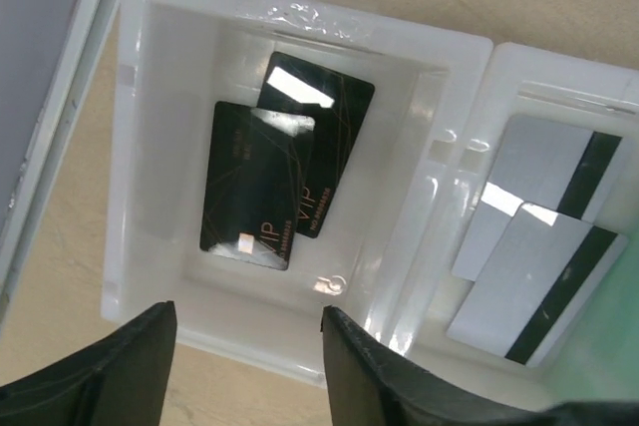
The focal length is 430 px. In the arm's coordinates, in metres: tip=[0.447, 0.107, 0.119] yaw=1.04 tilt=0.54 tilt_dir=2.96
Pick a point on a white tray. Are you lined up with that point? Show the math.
White tray: at (142, 150)
Spot straight below the gripper: (289, 230)
Gap right in the image ≈ -0.050 m
Gap up in the image ≈ 0.051 m
Image right, in the arm's axes = (cos(yaw), sin(yaw)) = (cos(1.04), sin(1.04)) = (0.506, 0.862)
Image up, in the arm's axes = (-sin(yaw), cos(yaw)) = (-0.862, 0.506)
Move = gap right × image right + gap up × image up = -0.050 × (0.506, 0.862) + 0.051 × (-0.862, 0.506) = (-0.069, -0.017) m
Target = tip + move = (0.447, 0.107) + (-0.069, -0.017) = (0.378, 0.090) m
Distance to move = √((-0.069)² + (-0.017)²) = 0.071 m
Lined up (within 0.02 m)? 0.071 ≥ 0.02, so no
